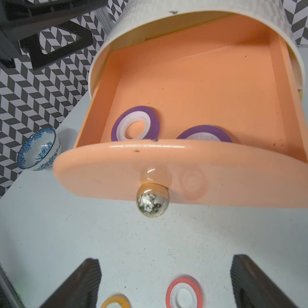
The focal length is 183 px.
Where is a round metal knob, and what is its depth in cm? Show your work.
Location: (151, 199)
Edges: (136, 197), (169, 203)
Apparent size = √((169 − 136)² + (203 − 197)²) = 34 px
Real size ≈ 2.1 cm
Depth = focal length × real size / apparent size = 183 × 2.1 / 34 = 11.3 cm
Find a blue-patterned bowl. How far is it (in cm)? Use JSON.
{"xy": [38, 149], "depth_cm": 52.1}
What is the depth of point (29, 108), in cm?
57.5
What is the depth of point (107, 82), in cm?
21.6
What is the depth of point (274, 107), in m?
0.151
